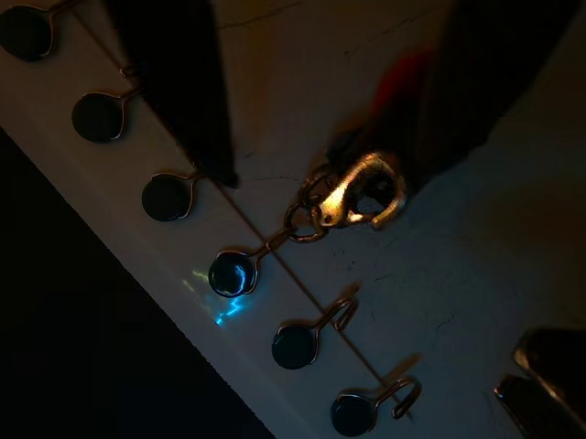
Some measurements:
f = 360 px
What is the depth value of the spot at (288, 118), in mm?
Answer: 152 mm.
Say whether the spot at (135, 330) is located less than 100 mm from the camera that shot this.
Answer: No.
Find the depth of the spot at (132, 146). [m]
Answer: 0.158 m.
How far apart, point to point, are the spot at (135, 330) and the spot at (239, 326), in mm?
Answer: 51 mm.
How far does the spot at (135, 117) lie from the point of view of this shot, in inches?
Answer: 6.1 in.
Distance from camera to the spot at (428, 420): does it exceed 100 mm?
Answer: Yes.
